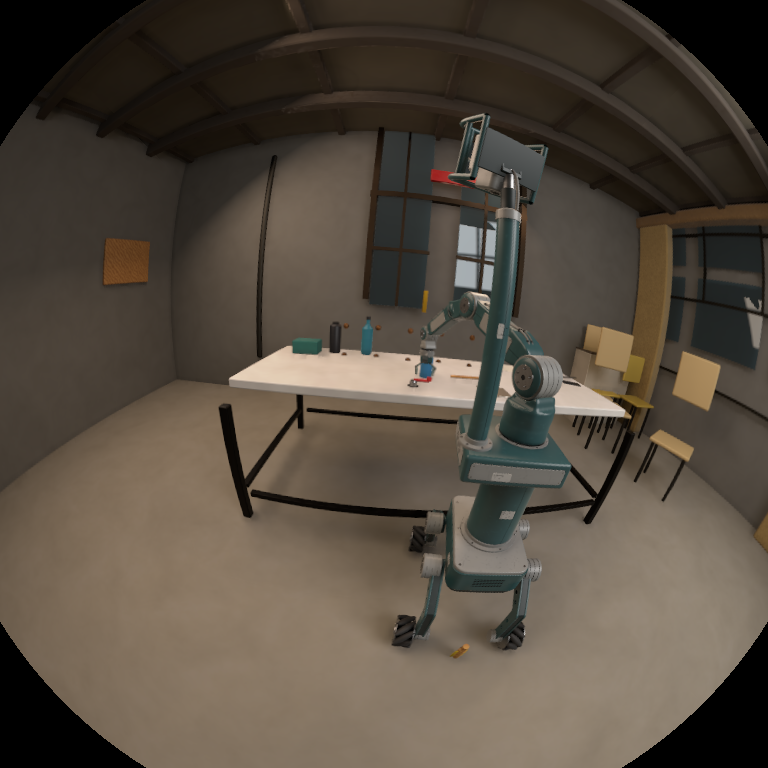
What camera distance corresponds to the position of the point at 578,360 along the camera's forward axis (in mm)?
2804

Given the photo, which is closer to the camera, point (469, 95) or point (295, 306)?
point (469, 95)

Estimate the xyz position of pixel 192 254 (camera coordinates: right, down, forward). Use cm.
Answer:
(-243.0, -164.3, 258.2)

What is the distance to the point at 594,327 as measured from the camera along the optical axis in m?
2.60

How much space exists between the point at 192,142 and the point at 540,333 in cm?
486.6

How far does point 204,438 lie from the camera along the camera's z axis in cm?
192.2

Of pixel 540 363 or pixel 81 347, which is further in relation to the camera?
pixel 81 347

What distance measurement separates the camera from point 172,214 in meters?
2.31

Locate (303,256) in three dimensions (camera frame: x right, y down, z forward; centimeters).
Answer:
(-86.9, -137.6, 263.1)

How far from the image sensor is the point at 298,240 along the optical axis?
2573mm

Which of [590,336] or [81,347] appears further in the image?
[590,336]

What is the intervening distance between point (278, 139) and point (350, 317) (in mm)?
2474

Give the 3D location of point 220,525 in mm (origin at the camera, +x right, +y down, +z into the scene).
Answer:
(-889, 770, 1155)

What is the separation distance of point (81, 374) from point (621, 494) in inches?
196.68

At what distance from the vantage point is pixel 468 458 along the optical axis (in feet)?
1.94

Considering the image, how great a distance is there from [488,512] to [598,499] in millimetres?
1201

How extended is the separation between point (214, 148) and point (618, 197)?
5365mm

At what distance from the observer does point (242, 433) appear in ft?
6.89

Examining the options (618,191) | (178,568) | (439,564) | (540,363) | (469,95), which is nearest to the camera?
(540,363)

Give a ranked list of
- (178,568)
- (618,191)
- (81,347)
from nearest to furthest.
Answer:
1. (178,568)
2. (81,347)
3. (618,191)

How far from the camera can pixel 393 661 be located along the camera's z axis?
2.065ft

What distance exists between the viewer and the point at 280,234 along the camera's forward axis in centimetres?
254.6

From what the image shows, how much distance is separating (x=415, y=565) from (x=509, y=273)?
126.8 cm
